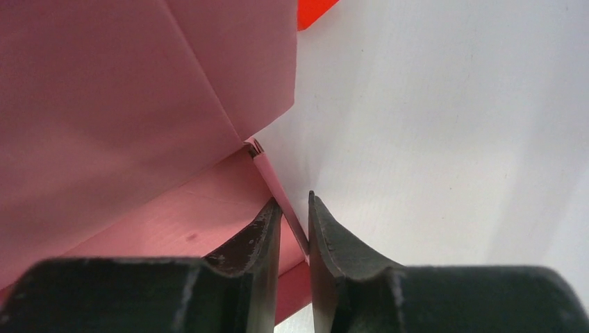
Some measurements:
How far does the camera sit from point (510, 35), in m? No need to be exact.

Depth: 0.17 m.

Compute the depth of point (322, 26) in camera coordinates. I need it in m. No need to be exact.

Approximately 0.13 m.

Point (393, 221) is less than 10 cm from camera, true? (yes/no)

No.

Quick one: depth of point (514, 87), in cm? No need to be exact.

About 18 cm.

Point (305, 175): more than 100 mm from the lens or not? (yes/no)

Yes.

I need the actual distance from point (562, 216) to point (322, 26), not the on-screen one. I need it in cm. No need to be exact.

About 26 cm, straight-line.

